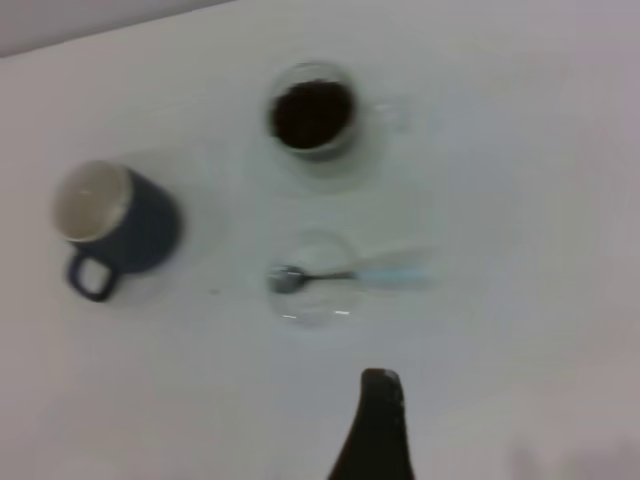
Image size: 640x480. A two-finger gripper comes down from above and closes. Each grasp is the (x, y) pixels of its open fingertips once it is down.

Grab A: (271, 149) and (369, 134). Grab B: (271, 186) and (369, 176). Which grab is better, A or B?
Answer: A

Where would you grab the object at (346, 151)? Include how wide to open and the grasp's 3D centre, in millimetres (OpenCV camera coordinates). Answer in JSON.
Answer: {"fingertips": [[276, 151], [365, 103]], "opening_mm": 90, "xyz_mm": [5, -106, 546]}

